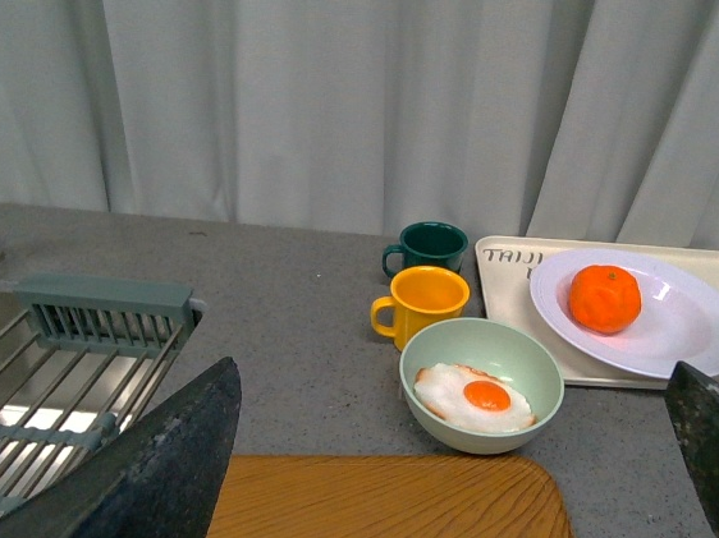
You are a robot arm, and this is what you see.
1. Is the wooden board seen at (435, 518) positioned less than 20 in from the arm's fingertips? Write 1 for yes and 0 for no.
1
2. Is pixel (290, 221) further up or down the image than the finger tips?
up
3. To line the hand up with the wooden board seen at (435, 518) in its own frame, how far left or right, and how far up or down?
right: 0.5 in, down: 10.0 in
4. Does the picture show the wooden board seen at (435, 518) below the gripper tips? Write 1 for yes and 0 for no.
1
